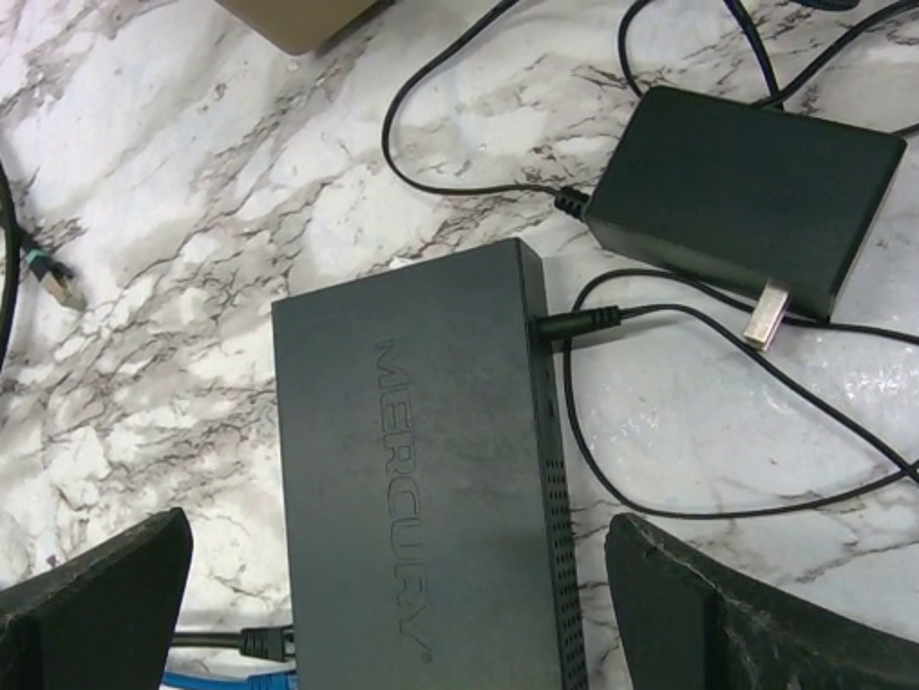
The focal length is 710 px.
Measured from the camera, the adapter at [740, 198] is 19.1 centimeters away.
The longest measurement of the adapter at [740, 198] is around 7.0 centimeters.
